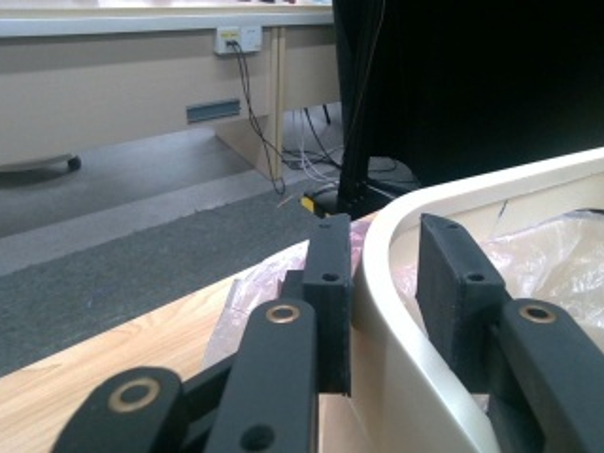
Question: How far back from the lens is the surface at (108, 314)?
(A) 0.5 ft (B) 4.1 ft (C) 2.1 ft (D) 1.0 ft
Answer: (B)

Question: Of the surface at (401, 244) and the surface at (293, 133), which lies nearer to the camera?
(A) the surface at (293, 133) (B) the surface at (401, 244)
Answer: (B)

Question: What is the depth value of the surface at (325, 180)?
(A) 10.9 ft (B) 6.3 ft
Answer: (B)

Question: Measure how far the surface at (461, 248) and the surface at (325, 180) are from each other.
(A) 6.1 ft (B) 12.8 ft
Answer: (A)

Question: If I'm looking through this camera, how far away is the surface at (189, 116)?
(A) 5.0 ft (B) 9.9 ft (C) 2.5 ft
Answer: (A)

